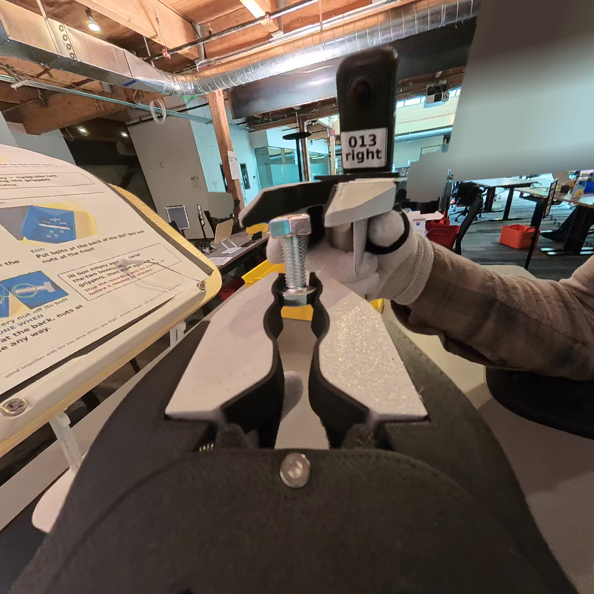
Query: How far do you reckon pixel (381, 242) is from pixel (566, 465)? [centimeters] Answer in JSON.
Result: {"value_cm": 30.1}
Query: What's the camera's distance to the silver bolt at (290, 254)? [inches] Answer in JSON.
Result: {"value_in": 3.9}
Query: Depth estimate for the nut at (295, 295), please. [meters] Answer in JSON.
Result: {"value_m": 0.106}
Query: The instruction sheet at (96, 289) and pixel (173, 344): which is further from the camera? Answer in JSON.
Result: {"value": "pixel (173, 344)"}
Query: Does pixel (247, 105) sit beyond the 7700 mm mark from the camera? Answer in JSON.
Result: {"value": false}
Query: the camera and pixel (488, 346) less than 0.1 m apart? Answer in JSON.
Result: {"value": false}
